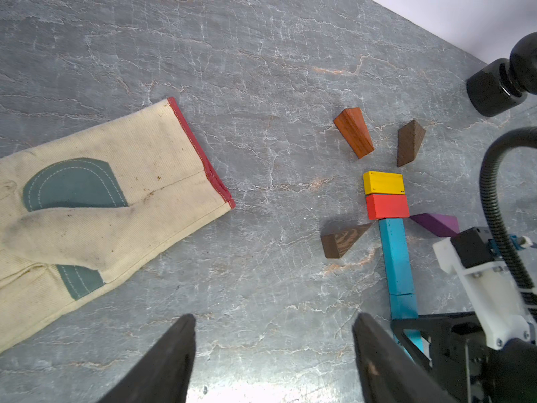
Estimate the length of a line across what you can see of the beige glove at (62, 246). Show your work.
True span: about 13.5 cm
Edge pixels: (8, 156), (93, 298)
Apparent span = sqrt((93 - 8)^2 + (298 - 156)^2) = 165 px
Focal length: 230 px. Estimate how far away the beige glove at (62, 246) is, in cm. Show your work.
Distance from the camera = focal length * true span / apparent span = 230 * 13.5 / 165 = 18.8 cm
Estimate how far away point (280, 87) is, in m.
0.309
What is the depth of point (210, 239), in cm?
23.8
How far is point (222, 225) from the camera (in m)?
0.245
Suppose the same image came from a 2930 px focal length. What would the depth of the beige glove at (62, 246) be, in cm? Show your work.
Distance from the camera = focal length * true span / apparent span = 2930 * 13.5 / 165 = 239.7 cm
